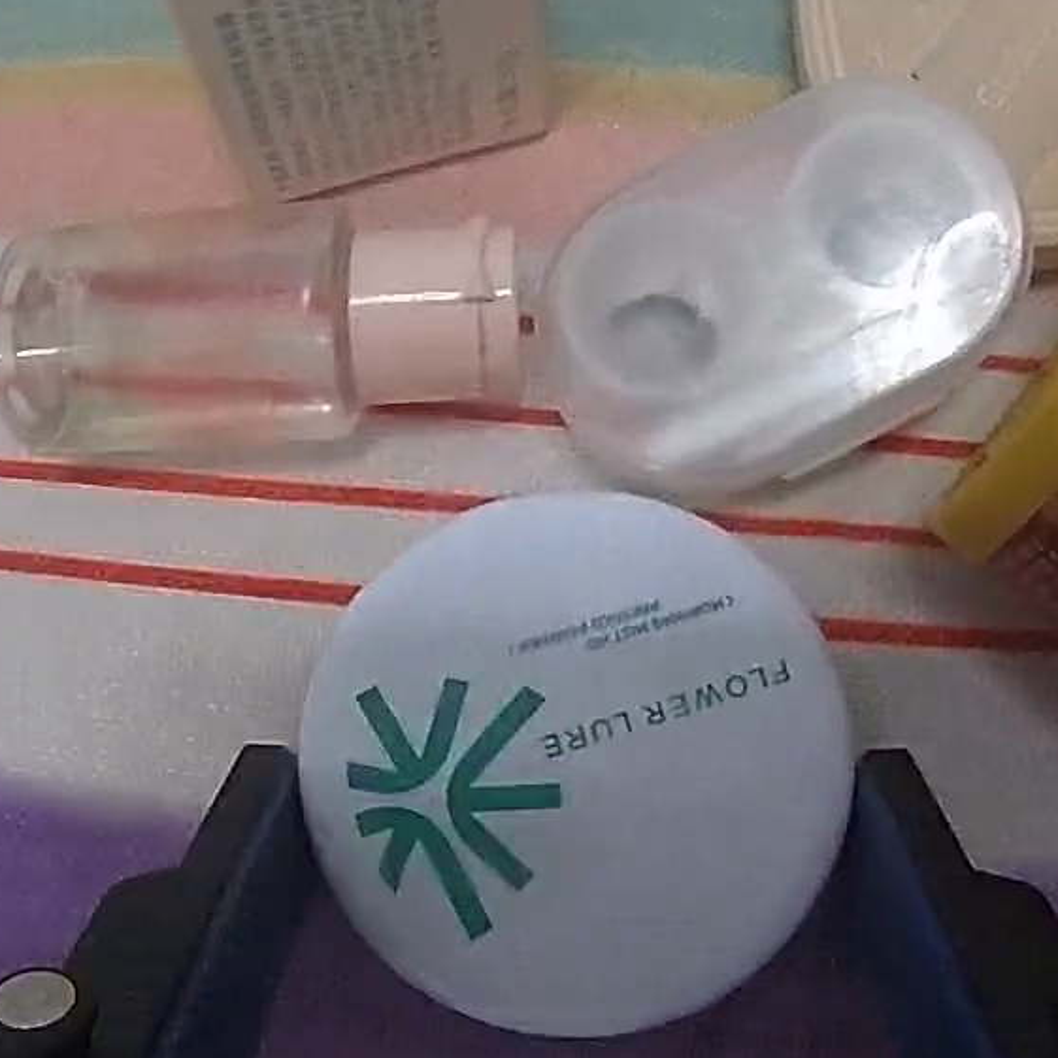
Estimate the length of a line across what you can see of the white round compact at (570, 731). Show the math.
Real size ≈ 5.7 cm
Edges: (534, 495), (617, 1035)
Apparent size = sqrt((617 - 534)^2 + (1035 - 495)^2) = 546 px
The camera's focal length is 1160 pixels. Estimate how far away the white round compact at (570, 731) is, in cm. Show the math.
Depth = focal length * real size / apparent size = 1160 * 5.7 / 546 = 12.1 cm
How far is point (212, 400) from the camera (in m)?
0.125
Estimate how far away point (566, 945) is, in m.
0.107
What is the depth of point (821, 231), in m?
0.125
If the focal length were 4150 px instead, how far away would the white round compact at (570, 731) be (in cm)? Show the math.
Depth = focal length * real size / apparent size = 4150 * 5.7 / 546 = 43.3 cm
